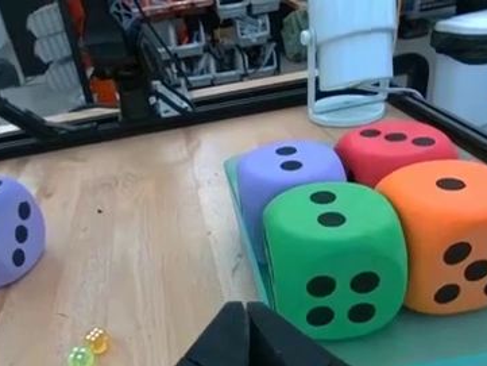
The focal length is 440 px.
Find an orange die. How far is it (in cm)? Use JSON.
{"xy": [466, 210], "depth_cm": 25.4}
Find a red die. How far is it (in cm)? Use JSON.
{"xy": [385, 146], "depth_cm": 33.4}
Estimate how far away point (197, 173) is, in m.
0.531
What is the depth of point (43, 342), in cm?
33.4
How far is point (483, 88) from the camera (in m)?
1.913
